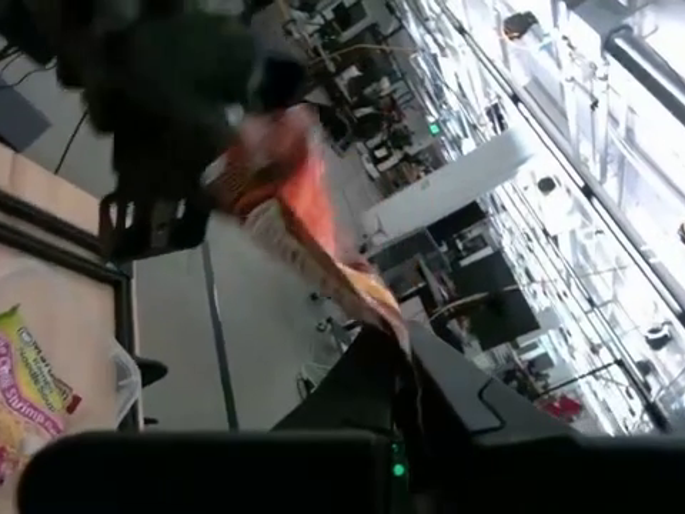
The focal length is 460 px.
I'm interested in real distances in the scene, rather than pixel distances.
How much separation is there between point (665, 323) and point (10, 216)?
4969 mm

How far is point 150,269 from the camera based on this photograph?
7.588 feet

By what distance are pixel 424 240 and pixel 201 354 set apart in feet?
7.420

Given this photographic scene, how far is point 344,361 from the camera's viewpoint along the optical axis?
80 mm

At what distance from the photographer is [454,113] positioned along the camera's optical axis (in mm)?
5109

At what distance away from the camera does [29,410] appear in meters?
0.425

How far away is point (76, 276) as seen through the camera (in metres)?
0.725

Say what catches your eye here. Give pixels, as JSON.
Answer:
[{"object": "packet", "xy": [290, 202]}]

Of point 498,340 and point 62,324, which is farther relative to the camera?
point 498,340

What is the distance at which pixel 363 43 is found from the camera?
517.9cm

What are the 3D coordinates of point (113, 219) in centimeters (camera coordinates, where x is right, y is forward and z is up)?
(-12.0, 24.6, 2.0)

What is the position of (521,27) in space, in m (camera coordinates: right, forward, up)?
(1.781, 4.554, 2.273)

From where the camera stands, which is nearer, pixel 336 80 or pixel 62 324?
pixel 62 324

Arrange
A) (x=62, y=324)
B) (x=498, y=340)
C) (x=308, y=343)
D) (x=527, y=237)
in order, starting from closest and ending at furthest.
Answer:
(x=62, y=324) < (x=498, y=340) < (x=308, y=343) < (x=527, y=237)

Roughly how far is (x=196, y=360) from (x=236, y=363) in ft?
1.199

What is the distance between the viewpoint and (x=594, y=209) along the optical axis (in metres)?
4.421

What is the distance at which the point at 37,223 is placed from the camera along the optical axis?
2.284 feet

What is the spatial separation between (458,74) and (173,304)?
4.172 meters
